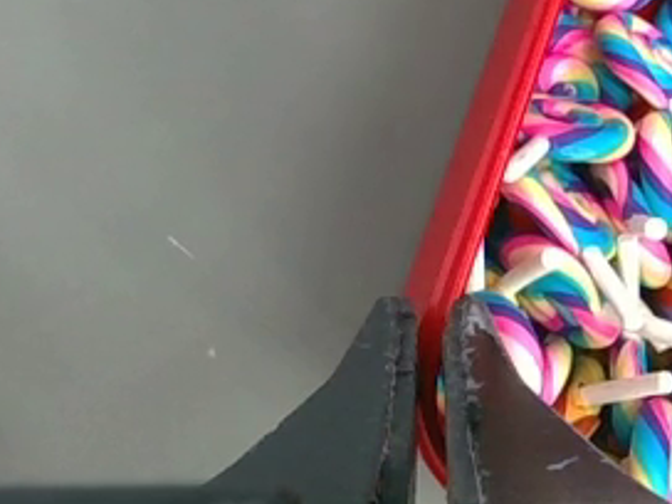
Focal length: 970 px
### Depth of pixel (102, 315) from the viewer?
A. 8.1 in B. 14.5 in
A

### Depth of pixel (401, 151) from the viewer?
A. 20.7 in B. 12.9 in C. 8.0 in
C

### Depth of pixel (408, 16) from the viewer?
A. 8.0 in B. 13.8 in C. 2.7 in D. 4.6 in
A

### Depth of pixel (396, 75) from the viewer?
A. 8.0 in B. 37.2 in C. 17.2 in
A

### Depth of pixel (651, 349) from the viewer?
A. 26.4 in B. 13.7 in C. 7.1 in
C

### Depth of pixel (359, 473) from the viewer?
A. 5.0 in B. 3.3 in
B

